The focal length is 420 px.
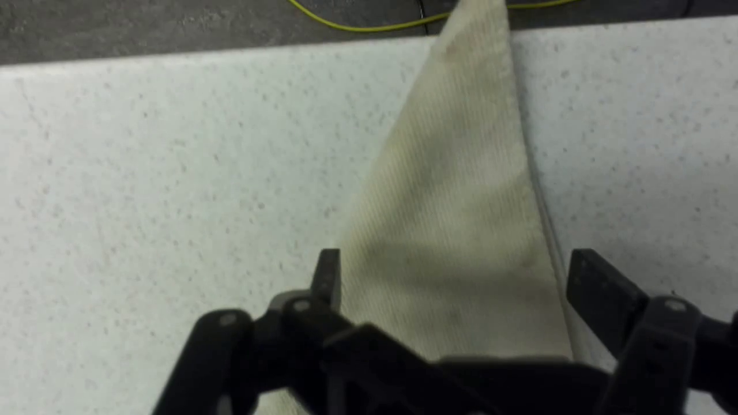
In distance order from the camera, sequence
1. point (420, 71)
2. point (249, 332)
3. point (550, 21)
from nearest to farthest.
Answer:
point (249, 332), point (420, 71), point (550, 21)

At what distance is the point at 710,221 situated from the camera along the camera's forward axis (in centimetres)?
18.0

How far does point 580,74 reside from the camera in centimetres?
17.3

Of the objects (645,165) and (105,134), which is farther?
(105,134)

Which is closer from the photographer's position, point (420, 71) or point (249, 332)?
point (249, 332)

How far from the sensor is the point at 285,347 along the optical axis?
0.372 ft

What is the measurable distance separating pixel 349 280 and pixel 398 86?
0.298 feet

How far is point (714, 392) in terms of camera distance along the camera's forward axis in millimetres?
115

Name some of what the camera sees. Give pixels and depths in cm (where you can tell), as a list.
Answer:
- dark floor [173,28]: 108.7 cm
- thin yellow cable [369,28]

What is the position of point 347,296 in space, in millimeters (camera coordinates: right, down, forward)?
(-11, 42, 202)

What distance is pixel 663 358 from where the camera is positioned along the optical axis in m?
0.088

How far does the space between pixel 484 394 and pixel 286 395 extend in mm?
152

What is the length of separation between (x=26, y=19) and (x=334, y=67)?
53.70 inches

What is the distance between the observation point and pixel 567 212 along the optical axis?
0.187 meters

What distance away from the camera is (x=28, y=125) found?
8.13 inches

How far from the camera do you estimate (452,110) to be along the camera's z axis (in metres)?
0.176

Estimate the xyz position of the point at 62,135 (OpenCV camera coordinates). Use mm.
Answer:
(-149, -35, 205)

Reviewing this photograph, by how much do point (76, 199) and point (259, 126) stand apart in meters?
0.104
